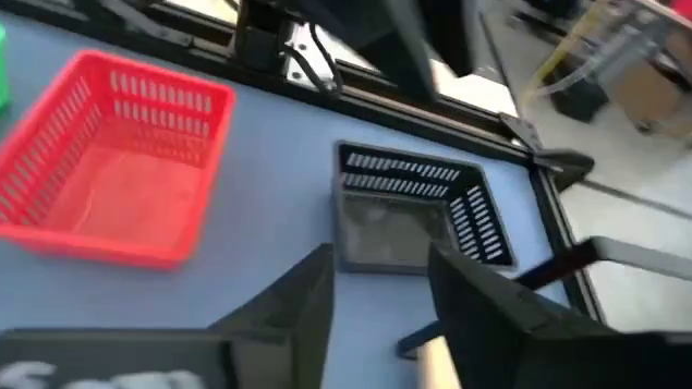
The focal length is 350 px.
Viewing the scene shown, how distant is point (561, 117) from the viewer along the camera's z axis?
2374 mm

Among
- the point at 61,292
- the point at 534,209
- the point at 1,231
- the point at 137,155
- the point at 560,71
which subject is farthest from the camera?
the point at 560,71

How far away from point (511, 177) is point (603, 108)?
2873 millimetres

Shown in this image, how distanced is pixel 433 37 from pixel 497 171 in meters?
0.323

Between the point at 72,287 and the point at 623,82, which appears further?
the point at 623,82

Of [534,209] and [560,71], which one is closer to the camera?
[534,209]

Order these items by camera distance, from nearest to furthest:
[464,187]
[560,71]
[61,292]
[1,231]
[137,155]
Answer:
[1,231] < [61,292] < [137,155] < [464,187] < [560,71]

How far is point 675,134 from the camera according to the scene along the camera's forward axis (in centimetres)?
268.7

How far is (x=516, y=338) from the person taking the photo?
6.1 cm

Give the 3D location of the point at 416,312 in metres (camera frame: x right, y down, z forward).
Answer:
(0.059, 0.098, 0.295)

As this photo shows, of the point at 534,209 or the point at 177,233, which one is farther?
the point at 534,209

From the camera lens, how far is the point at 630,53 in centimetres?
254.7

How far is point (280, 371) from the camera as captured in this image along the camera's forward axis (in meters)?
0.050

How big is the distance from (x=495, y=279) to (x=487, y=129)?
437 mm

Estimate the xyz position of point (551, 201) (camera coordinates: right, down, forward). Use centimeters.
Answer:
(24.8, 0.8, 42.2)

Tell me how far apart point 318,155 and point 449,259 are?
0.895ft

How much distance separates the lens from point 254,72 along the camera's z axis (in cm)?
36.0

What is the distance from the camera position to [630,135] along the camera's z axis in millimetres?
2616

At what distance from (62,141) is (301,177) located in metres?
0.177

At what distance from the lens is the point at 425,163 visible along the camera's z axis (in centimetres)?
33.2

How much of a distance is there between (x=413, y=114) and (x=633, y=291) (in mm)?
1901

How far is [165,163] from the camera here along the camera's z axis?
28.4cm

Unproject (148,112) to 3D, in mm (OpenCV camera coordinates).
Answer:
(-161, -67, 289)
